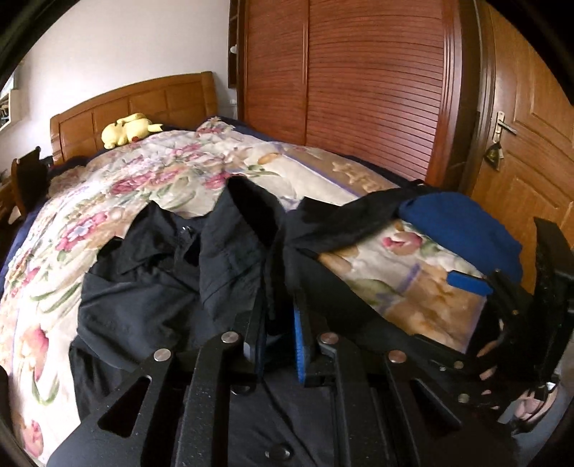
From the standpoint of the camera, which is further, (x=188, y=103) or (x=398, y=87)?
(x=188, y=103)

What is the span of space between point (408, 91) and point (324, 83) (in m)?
0.391

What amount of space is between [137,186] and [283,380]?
0.791 meters

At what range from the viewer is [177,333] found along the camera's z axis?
246 millimetres

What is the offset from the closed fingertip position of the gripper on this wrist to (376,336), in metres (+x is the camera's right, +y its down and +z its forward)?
(0.118, 0.082, 0.102)

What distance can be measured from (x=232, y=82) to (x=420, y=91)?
4.988 ft

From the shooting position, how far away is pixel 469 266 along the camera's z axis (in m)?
0.303

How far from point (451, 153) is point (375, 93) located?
1.098ft

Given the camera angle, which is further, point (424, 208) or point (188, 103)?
point (188, 103)

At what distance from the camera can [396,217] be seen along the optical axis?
45.9 cm

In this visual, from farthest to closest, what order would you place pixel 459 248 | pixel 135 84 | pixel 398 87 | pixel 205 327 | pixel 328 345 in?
pixel 135 84 → pixel 398 87 → pixel 459 248 → pixel 205 327 → pixel 328 345

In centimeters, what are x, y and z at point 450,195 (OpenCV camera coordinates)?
(40.6, -10.8, 40.6)

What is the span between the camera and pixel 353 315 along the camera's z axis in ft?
0.870

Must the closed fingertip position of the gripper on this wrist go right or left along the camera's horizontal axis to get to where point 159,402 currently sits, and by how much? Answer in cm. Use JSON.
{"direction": "left", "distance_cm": 3.4}

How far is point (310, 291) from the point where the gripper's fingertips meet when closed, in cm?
19.0

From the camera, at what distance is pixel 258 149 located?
2.485ft

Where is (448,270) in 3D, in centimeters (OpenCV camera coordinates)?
(30.5, 5.4, 31.3)

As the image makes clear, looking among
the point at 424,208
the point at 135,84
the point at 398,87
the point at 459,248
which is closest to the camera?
the point at 459,248

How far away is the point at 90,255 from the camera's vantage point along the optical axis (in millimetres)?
376

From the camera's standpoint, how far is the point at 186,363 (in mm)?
66

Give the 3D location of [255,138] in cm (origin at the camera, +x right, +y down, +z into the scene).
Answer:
(-13.4, -54.1, 107.4)

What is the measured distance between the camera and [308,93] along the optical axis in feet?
2.810

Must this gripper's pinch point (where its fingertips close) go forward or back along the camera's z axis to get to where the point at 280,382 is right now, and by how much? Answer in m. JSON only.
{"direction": "forward", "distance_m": 0.070}

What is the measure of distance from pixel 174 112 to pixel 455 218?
1.758m

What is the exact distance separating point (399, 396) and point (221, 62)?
6.705 feet

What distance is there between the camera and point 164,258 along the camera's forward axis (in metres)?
0.370

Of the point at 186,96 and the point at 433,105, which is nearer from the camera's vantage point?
the point at 433,105
